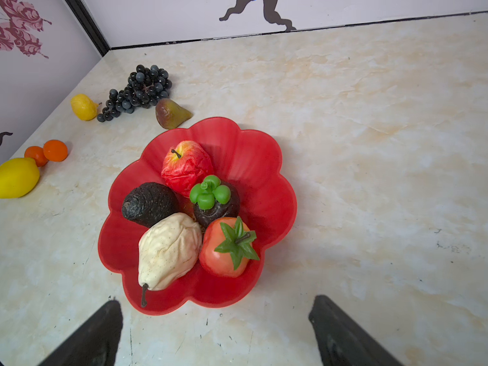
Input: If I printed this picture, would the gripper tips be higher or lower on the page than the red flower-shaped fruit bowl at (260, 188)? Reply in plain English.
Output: In the picture, the gripper tips appear lower than the red flower-shaped fruit bowl at (260, 188).
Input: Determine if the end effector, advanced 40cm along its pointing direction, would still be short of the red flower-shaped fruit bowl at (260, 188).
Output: no
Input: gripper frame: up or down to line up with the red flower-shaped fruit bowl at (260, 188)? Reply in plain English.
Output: For pointing at the red flower-shaped fruit bowl at (260, 188), the required vertical shift in the gripper's frame is down.
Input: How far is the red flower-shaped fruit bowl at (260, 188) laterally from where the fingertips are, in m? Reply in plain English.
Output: Laterally, the red flower-shaped fruit bowl at (260, 188) lies away from the gripper tips by 0.055m right.
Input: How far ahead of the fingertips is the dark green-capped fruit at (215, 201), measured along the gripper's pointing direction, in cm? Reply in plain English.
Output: The forward distance from the fingertips along the gripper's pointing direction to the dark green-capped fruit at (215, 201) is 16.0cm.
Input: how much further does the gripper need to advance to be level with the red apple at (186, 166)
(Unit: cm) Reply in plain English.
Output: The forward offset of the red apple at (186, 166) from the gripper's fingertips along the tool axis is 19.8cm.
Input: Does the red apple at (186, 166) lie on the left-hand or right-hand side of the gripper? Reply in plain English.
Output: To center on the red apple at (186, 166), the arm must translate left.
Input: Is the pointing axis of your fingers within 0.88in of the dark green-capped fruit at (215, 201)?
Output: no
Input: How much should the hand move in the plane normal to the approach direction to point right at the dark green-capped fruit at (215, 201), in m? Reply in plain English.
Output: To center the dark green-capped fruit at (215, 201) on the tool axis, the gripper moves 0.004m left and 0.041m down.
